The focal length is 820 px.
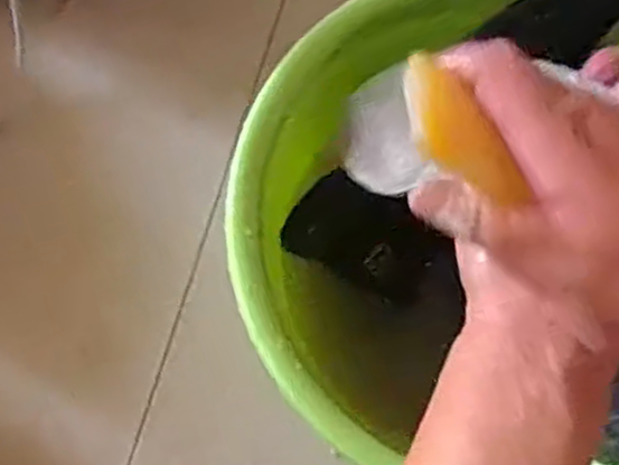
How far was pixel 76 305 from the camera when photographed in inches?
25.32

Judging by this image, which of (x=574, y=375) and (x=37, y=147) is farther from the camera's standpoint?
(x=37, y=147)

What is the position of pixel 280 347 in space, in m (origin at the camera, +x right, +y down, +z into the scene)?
(-0.019, 0.070, 0.493)

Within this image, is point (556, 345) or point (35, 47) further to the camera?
point (35, 47)

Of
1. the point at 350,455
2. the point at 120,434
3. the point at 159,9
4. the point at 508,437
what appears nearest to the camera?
the point at 508,437

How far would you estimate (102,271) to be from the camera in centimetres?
65.3

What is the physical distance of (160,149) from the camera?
681mm

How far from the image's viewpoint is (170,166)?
680mm

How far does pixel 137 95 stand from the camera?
2.240 feet

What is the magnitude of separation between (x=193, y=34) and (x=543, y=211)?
0.467 m

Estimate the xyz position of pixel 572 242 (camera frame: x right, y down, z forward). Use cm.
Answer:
(9.0, 0.4, 30.7)

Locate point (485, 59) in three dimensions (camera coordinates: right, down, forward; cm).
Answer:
(6.4, -6.5, 33.1)

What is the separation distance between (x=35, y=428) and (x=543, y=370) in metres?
0.437

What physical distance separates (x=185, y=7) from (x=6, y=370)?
34.3cm

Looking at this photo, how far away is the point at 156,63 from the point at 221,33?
0.211ft

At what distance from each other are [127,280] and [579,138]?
0.425m

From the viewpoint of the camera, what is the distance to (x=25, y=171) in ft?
2.149

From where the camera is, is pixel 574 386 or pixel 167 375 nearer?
pixel 574 386

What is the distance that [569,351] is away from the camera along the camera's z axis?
32.9 cm

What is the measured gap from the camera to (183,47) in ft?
2.308

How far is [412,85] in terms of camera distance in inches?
12.89

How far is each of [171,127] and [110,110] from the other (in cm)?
5.4

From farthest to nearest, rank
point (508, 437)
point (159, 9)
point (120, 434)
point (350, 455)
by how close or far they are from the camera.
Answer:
point (159, 9) → point (120, 434) → point (350, 455) → point (508, 437)
